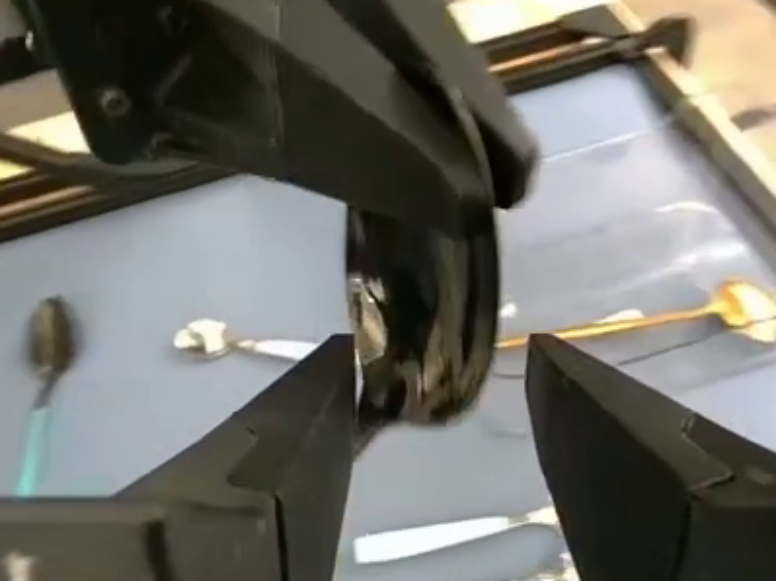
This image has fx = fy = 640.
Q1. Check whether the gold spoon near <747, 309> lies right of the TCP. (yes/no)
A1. yes

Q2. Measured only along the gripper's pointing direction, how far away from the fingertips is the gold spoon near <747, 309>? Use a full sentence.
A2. Looking down the gripper's axis, the fingertips are behind the gold spoon near <747, 309> by 29.8 centimeters.

